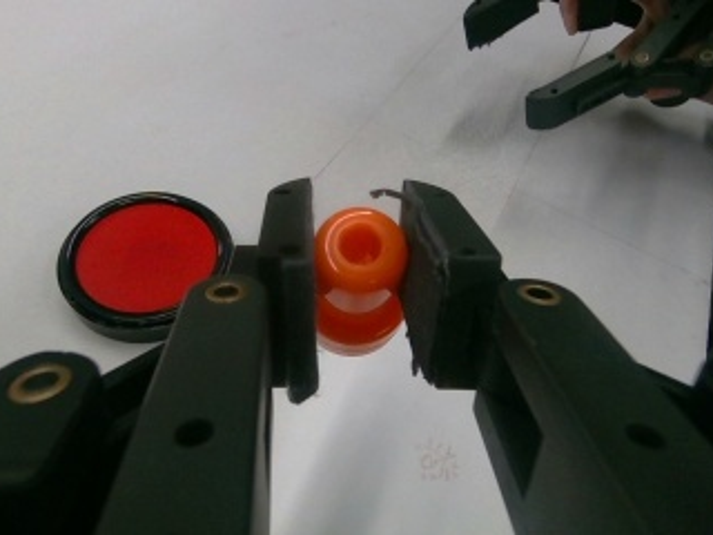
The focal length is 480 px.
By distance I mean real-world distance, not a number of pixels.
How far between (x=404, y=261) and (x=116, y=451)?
0.066 metres

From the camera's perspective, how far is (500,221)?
255 mm

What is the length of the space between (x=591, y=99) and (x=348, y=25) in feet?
0.630

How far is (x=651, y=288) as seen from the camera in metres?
0.247

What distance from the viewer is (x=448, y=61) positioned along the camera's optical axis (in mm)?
340

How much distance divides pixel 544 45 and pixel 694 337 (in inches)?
9.72

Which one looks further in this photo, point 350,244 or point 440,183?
point 440,183

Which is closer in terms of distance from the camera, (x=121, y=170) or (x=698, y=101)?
(x=121, y=170)

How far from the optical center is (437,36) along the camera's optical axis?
356 mm

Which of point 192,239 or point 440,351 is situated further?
point 192,239

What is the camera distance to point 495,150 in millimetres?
290

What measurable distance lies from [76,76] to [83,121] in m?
0.041

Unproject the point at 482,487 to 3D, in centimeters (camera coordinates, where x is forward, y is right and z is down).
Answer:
(17.4, 4.4, 7.8)

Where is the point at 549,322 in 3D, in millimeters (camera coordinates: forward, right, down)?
(74, 29, 8)

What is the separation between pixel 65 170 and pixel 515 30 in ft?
1.107

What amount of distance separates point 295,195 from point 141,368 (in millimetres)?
49

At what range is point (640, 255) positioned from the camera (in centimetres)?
26.0

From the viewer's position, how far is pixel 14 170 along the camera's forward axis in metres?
0.215

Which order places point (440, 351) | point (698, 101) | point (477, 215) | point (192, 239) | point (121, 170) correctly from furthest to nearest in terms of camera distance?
point (698, 101) > point (477, 215) > point (121, 170) > point (192, 239) > point (440, 351)

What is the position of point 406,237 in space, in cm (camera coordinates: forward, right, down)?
(10.8, 1.1, -0.7)

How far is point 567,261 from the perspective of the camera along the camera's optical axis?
247 millimetres

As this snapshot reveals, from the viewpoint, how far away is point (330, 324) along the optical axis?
10.9cm

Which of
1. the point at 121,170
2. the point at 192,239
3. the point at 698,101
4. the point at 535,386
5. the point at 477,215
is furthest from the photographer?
the point at 698,101
